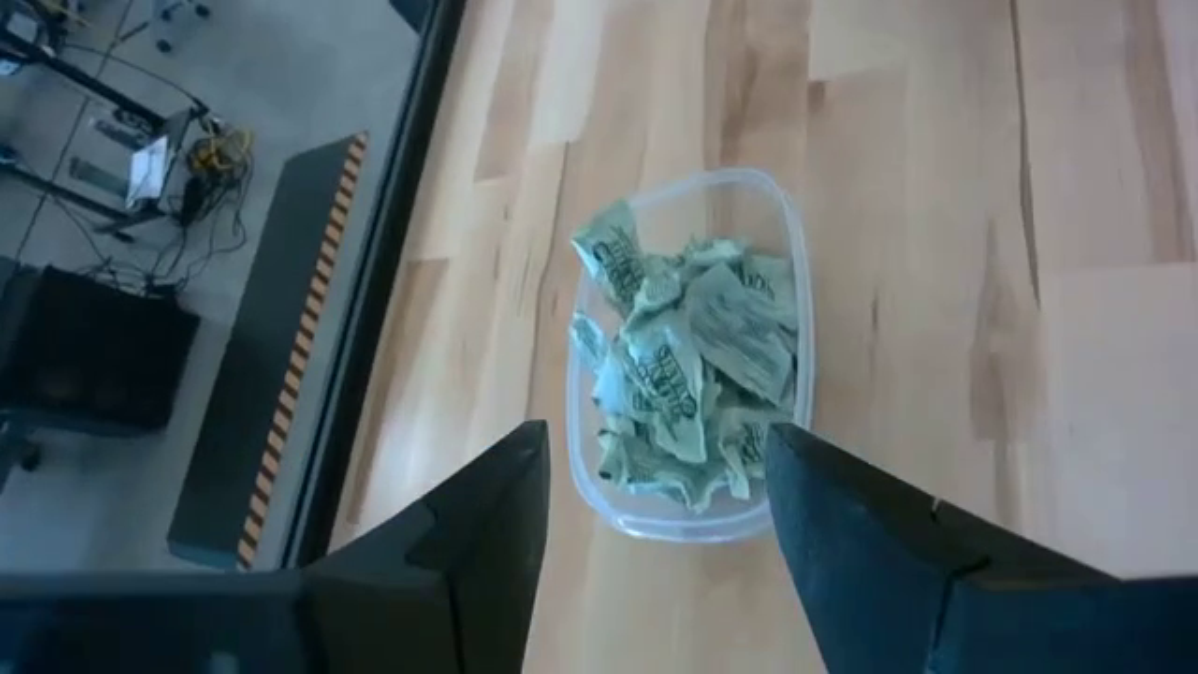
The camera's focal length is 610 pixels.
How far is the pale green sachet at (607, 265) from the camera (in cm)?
26.6
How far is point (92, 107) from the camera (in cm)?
315.9
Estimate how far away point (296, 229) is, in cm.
218.8
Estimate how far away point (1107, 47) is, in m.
0.235
